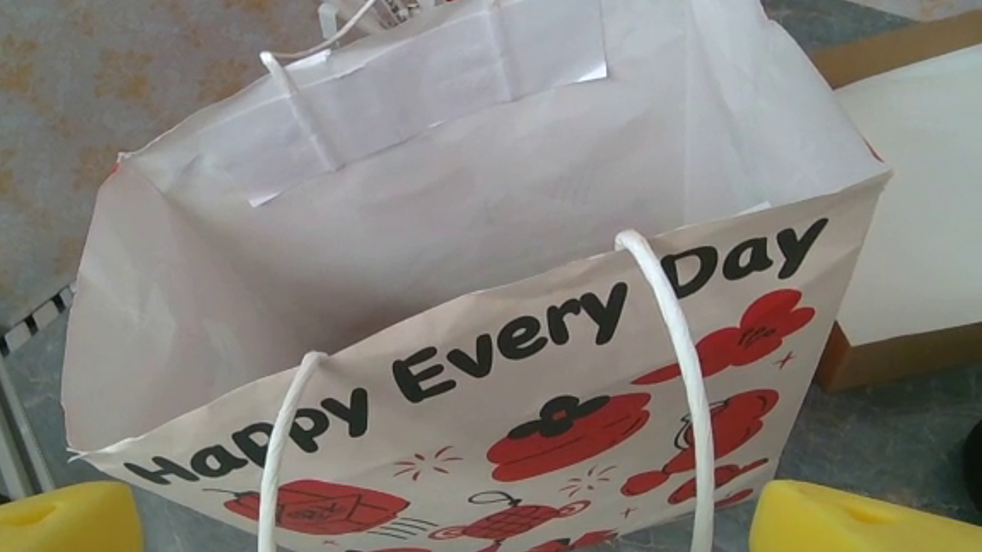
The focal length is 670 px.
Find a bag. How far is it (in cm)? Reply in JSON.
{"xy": [403, 205], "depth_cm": 29.4}
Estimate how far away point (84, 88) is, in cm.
57.9
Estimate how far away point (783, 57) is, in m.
0.18
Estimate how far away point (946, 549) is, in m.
0.07
